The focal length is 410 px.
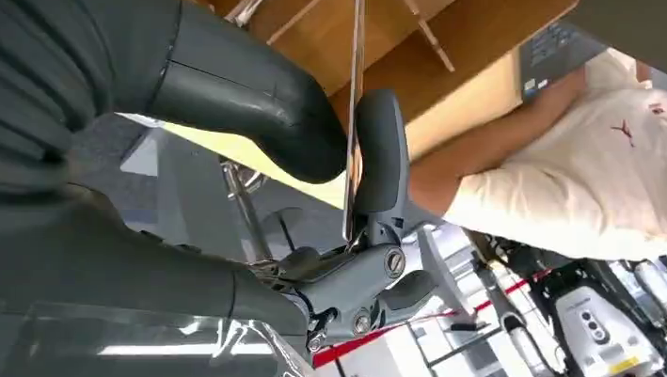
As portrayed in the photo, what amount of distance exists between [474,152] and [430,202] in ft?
0.36

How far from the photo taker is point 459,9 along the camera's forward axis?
297 mm

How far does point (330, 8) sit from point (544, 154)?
50.0 cm

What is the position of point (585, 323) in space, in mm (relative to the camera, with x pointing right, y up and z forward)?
(1019, -547, 1588)

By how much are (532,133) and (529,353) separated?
1.43 meters

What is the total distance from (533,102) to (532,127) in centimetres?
4.1

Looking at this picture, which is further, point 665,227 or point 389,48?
point 665,227

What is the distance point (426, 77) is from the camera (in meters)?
0.30

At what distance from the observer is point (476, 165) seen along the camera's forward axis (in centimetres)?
66.2

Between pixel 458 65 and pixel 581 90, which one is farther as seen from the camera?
pixel 581 90

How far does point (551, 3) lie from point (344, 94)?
0.16m

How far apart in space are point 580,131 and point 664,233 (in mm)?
211

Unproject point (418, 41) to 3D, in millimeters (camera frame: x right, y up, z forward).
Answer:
(65, 112, 306)

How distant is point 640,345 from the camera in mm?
1502

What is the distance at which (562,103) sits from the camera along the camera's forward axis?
64.7cm

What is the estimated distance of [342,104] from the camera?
323 mm

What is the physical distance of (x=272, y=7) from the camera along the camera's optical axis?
246mm

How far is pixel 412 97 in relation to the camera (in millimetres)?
297

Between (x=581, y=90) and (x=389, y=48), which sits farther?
(x=581, y=90)

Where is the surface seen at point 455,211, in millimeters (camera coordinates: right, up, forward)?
(200, -37, 655)

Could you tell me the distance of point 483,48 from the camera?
0.921 feet
